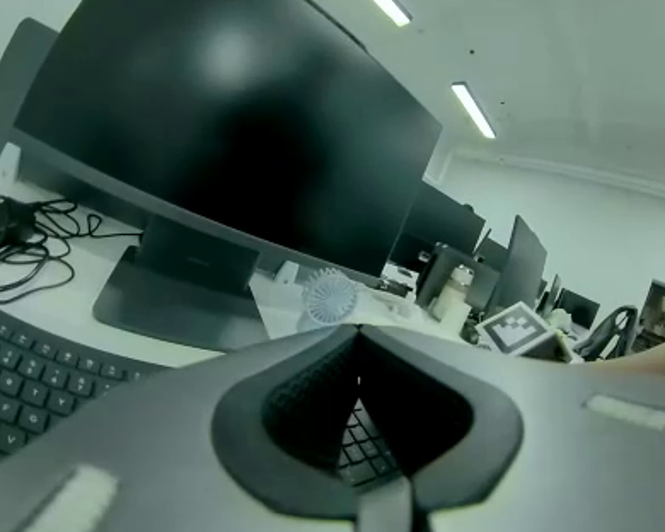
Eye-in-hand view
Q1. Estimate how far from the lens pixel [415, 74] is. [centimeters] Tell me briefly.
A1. From the lens, pixel [415, 74] is about 300cm away.

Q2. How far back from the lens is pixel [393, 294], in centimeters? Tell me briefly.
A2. The distance between the lens and pixel [393, 294] is 79cm.

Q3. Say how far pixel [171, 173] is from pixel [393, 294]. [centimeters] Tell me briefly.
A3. From pixel [171, 173] to pixel [393, 294] it is 68cm.

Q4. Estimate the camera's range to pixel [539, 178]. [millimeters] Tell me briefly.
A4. Pixel [539, 178] sits 3309mm from the camera.

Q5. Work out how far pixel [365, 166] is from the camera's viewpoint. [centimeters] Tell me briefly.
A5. Along the camera's viewing axis, pixel [365, 166] is 34cm out.

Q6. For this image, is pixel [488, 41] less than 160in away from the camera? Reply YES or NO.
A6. YES

